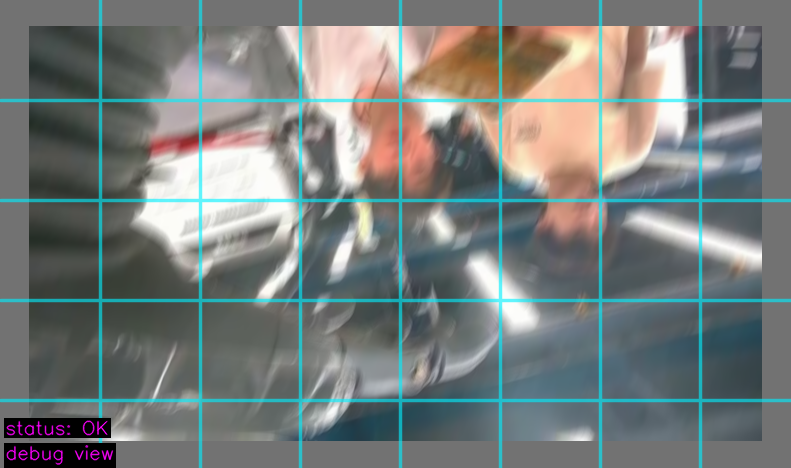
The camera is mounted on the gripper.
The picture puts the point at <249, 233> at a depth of 6.72 m.
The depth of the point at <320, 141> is 2.18 m.
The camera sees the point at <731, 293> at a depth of 2.19 m.
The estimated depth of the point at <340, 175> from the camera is 2.08 m.
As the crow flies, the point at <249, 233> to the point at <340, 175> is 5.20 m.
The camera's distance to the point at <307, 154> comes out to 2.06 m.
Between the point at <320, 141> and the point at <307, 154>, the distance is 0.17 m.
